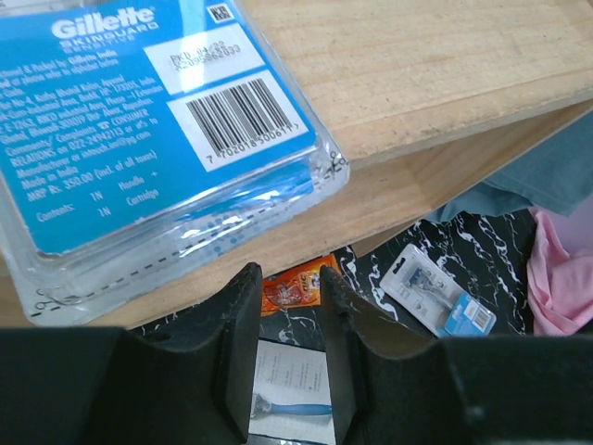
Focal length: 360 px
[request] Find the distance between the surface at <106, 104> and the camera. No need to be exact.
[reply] Relative to the camera, the surface at <106, 104> sits at a depth of 10 centimetres.
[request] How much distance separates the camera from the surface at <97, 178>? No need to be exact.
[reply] From the lens, the surface at <97, 178> is about 9 centimetres away.
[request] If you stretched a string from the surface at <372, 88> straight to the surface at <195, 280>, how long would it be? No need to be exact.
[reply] In the real scene, the surface at <372, 88> and the surface at <195, 280> are separated by 23 centimetres, point to point.
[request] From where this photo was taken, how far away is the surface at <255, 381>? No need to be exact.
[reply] The surface at <255, 381> has a depth from the camera of 46 centimetres.
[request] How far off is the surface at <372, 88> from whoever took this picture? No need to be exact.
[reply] Along the camera's viewing axis, the surface at <372, 88> is 15 centimetres out.
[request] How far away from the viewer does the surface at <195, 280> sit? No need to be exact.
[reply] The distance from the camera to the surface at <195, 280> is 31 centimetres.
